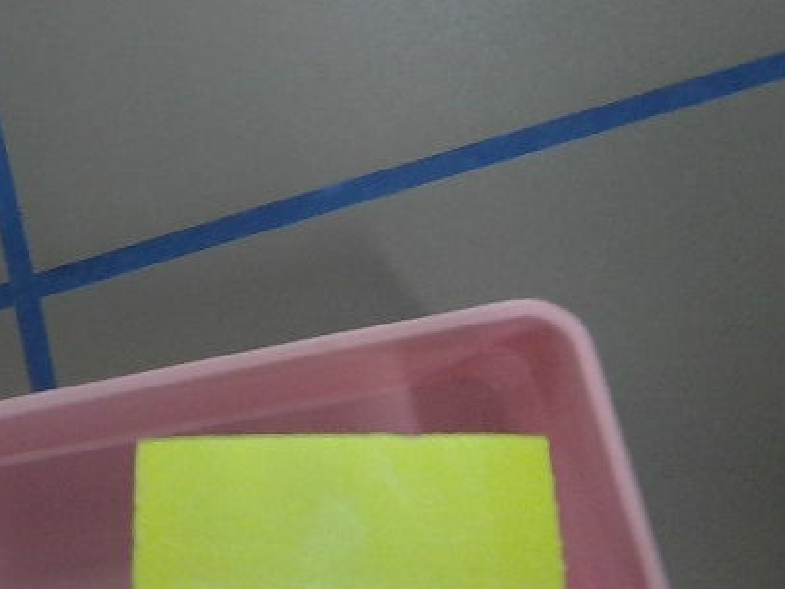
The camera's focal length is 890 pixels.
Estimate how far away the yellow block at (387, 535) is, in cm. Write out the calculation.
Physical size: about 6.5 cm
Endpoints: (136, 535), (559, 535)
Size in the image = 559 - 136 = 423 px
Distance = focal length * physical size / size in the image = 890 * 6.5 / 423 = 13.7 cm
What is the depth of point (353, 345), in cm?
24.8
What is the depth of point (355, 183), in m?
0.336
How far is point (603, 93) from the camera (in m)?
0.335
